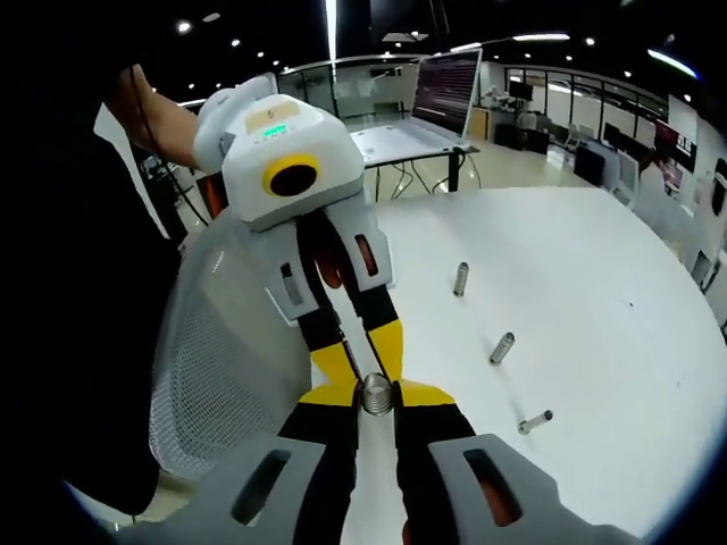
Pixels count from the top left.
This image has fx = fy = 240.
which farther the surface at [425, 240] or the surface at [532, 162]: The surface at [532, 162].
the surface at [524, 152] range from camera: 349.8 centimeters.
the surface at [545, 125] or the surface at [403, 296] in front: The surface at [403, 296].
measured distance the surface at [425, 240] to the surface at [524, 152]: 475.1 centimeters.
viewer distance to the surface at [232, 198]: 9.9 centimeters.
